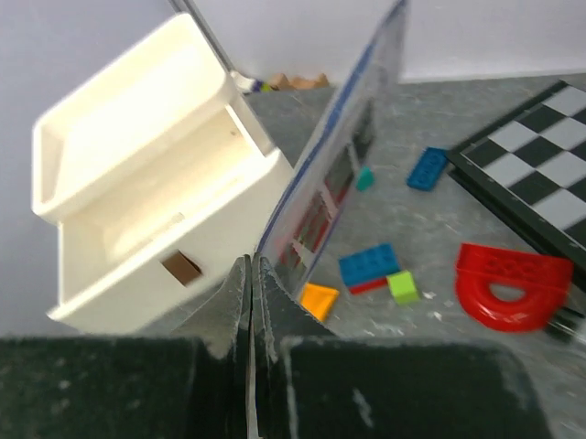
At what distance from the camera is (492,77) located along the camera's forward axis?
1.998ft

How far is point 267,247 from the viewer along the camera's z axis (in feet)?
0.49

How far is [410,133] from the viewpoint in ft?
1.97

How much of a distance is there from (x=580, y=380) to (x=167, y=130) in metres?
0.44

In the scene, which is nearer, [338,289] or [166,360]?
[166,360]

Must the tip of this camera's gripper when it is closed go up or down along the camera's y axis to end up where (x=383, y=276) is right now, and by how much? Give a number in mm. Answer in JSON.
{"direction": "down", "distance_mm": 47}

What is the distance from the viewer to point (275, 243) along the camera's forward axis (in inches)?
5.96

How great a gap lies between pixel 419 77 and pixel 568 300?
0.42 meters

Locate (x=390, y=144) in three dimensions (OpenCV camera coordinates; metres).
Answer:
(0.143, -0.111, 0.604)

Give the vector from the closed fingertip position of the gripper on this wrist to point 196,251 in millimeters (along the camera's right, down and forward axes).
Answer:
(-73, 12, 208)

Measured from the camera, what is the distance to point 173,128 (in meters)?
0.41

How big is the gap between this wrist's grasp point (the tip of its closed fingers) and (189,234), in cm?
20.6

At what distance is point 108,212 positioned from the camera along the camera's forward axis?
471mm

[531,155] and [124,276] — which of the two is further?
[531,155]

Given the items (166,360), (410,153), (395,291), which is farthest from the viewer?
(410,153)

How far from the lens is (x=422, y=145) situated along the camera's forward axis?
1.889 ft

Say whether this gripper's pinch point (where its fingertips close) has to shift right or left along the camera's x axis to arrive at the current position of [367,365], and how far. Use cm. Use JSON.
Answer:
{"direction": "right", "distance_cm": 2.1}

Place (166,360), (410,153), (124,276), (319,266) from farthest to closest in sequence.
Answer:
(410,153) → (319,266) → (124,276) → (166,360)

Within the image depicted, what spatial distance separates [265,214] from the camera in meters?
0.37

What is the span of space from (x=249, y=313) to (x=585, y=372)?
15.10 inches

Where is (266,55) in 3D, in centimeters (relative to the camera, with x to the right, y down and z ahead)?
(-5.4, -33.6, 80.5)

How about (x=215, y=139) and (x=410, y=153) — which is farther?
(x=410, y=153)

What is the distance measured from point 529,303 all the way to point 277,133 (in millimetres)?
494

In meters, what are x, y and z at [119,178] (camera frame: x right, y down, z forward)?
(-0.191, -0.045, 0.420)

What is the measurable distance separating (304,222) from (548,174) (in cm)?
37.4

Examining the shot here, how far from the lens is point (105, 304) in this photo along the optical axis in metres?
0.35

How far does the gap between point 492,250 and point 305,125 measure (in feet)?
1.31
